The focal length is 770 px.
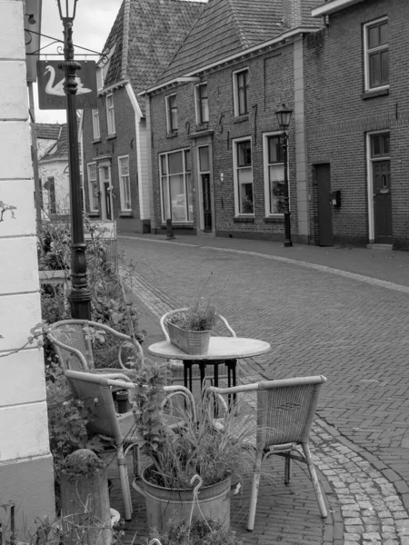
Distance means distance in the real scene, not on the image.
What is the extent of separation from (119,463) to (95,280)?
479 centimetres

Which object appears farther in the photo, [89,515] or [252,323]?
[252,323]

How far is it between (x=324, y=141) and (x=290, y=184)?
2.08 meters

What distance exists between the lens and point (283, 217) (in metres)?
23.2

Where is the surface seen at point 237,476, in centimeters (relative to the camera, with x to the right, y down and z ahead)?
(18, 112, 424)

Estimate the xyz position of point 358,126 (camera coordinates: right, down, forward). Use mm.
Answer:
(3916, -3708, 19609)

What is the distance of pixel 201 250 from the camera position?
22219 mm

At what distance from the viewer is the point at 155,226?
31.6 meters

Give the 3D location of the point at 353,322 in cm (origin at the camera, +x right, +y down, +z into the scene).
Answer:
(201, 67, 1044)

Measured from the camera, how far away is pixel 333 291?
13.4 m

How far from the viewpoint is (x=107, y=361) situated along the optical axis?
22.7ft

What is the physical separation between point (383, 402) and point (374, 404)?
0.09 m

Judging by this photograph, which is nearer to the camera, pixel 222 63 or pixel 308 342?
pixel 308 342

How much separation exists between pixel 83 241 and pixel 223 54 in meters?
20.3

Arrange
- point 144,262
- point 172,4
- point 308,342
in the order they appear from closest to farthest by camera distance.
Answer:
1. point 308,342
2. point 144,262
3. point 172,4

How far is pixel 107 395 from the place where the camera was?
4.14 meters

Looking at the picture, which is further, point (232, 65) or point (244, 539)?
point (232, 65)

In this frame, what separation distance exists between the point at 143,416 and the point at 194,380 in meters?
2.81

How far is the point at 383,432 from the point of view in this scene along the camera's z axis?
5711 millimetres

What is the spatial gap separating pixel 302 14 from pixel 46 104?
19.6 metres

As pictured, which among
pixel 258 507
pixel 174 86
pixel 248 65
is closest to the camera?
pixel 258 507

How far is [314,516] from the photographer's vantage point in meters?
4.30

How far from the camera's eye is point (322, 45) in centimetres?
2089
